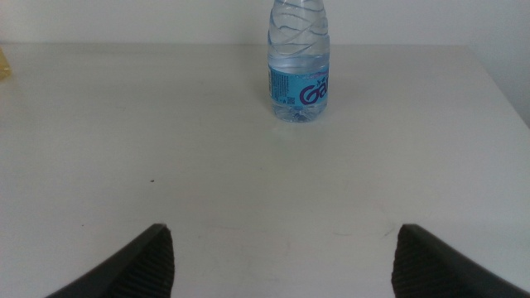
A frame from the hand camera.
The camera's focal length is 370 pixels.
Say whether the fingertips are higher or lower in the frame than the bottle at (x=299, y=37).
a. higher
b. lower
b. lower

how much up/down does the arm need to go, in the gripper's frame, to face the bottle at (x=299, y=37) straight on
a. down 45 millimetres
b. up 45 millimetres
b. up 45 millimetres

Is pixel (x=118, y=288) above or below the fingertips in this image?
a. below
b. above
a. below

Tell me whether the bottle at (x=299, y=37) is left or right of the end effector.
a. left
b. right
b. right

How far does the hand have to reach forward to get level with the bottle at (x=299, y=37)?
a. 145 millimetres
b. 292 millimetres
b. 292 millimetres

